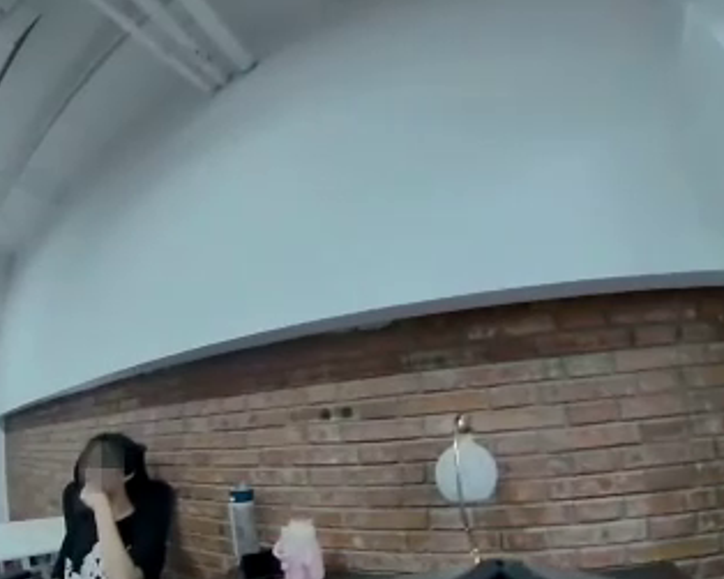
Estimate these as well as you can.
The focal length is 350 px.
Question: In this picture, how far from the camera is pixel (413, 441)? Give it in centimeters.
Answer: 81.6 centimeters

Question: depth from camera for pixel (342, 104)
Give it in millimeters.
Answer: 1242 millimeters

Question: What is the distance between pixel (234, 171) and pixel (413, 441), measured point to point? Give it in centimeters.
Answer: 116.8 centimeters

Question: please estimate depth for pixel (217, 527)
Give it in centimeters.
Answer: 105.1 centimeters

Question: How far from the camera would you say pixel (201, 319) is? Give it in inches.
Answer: 46.5 inches

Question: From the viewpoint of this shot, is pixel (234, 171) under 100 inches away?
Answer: Yes

